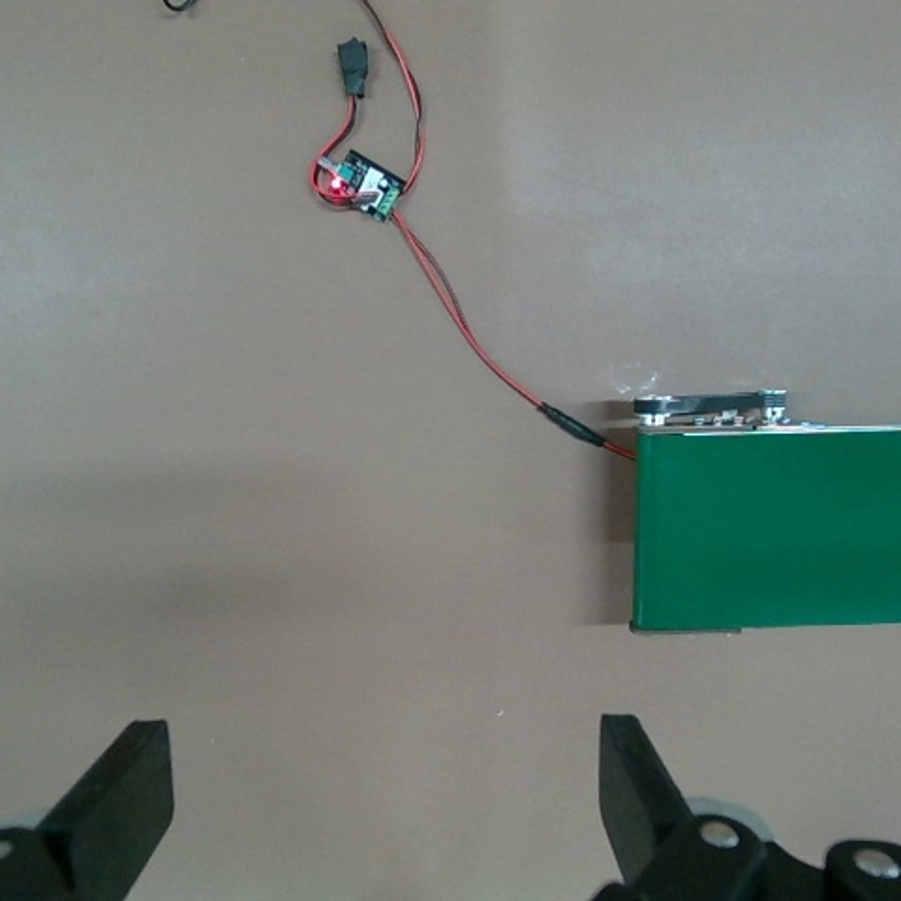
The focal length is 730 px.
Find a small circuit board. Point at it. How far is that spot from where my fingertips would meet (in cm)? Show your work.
Where the fingertips would meet: at (390, 733), depth ~ 16.4 cm
Small circuit board: at (368, 179), depth ~ 54.6 cm
Ahead = object depth - fingertip depth = 54.6 - 16.4 = 38.2 cm
Right of the fingertips ~ -4.0 cm
Down from the fingertips ~ -27.2 cm
Total distance = sqrt(ahead**2 + right**2 + down**2) = sqrt(38.2**2 + (-4.0)**2 + (-27.2)**2) = 47.1 cm
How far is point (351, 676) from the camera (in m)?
0.624
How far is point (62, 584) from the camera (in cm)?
60.7
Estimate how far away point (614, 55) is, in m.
0.542
